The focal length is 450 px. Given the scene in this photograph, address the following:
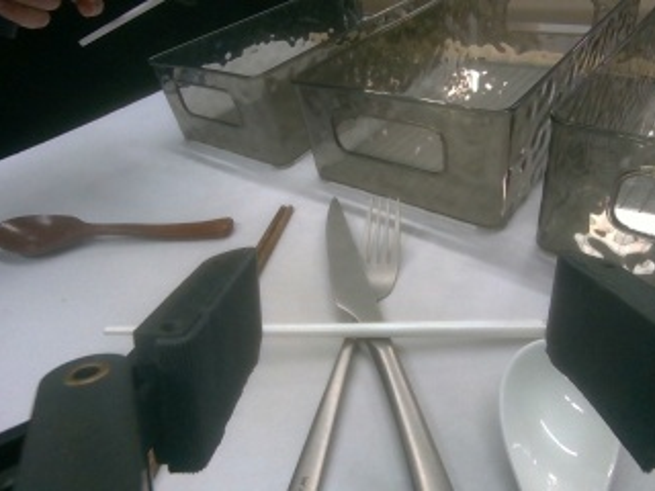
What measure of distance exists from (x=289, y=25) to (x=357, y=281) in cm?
37.8

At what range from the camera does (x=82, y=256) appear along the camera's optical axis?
1.065 ft

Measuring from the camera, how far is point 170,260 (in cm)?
30.2

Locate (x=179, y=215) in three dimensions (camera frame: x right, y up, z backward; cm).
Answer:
(-11.0, 2.2, -34.3)

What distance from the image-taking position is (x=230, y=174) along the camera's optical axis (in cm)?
37.6

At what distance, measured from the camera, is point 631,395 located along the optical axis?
0.07 meters

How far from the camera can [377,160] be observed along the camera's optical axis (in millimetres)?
286

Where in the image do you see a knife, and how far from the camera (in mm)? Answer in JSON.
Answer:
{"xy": [340, 254], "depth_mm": 257}

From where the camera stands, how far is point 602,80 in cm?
22.3

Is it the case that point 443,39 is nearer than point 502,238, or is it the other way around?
point 502,238

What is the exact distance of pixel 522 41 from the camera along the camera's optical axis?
1.394 ft

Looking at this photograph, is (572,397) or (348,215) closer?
(572,397)

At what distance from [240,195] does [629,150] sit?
0.852 feet

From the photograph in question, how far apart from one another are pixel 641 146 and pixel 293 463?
0.615ft

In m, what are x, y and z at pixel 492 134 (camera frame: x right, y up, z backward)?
(0.083, 0.056, -0.218)

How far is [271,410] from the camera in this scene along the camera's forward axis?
0.658ft

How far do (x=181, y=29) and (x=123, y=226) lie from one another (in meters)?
0.42

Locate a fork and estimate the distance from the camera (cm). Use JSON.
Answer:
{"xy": [381, 232], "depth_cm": 27.9}

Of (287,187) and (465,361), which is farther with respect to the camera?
(287,187)
